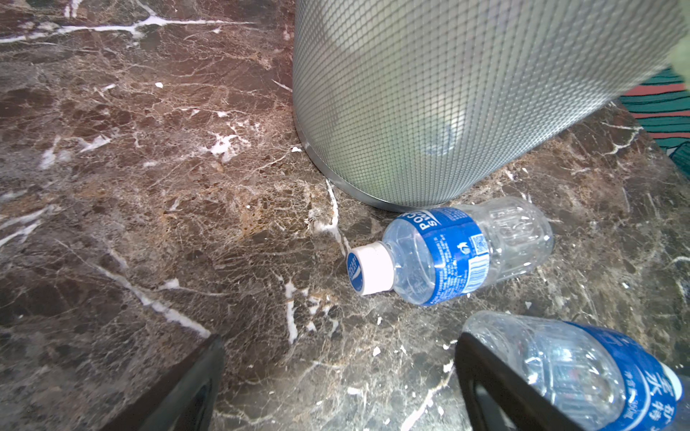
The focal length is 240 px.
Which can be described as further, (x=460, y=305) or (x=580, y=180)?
(x=580, y=180)

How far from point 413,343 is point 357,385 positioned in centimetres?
5.3

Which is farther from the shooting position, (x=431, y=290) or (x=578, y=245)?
(x=578, y=245)

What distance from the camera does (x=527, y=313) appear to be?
0.228 metres

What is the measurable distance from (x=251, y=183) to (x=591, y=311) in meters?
0.357

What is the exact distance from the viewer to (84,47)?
0.724 feet

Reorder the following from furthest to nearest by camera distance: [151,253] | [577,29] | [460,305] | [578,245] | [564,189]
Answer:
1. [564,189]
2. [578,245]
3. [460,305]
4. [151,253]
5. [577,29]

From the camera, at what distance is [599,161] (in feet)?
1.191

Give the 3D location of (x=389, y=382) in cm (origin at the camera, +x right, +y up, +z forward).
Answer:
(3.7, -11.9, 17.6)

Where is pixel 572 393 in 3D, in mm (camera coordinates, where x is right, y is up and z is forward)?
(141, -105, 146)

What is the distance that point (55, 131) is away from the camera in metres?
0.186

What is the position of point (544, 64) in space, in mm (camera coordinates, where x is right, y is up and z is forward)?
(84, 54, 98)

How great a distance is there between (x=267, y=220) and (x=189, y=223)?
2.25 inches

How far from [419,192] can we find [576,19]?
12.7 centimetres

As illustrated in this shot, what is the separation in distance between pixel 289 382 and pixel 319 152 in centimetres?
16.2

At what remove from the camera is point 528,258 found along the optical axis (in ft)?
0.606

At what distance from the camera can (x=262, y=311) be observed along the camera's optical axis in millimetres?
173

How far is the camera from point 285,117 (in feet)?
0.811

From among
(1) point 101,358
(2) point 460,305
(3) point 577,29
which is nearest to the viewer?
(3) point 577,29

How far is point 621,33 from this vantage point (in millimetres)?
84

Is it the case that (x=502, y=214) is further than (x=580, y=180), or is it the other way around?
(x=580, y=180)

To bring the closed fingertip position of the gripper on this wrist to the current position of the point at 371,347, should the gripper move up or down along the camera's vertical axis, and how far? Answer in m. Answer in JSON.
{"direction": "down", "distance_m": 0.047}

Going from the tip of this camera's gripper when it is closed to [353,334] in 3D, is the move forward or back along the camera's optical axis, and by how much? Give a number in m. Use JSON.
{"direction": "forward", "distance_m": 0.088}

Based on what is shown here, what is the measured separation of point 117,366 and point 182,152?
0.145 metres

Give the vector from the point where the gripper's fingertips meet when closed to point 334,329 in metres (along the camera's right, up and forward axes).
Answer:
(-0.002, -0.034, 0.086)

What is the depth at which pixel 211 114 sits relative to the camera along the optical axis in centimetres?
22.7

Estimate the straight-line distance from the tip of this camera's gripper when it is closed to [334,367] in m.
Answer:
0.094
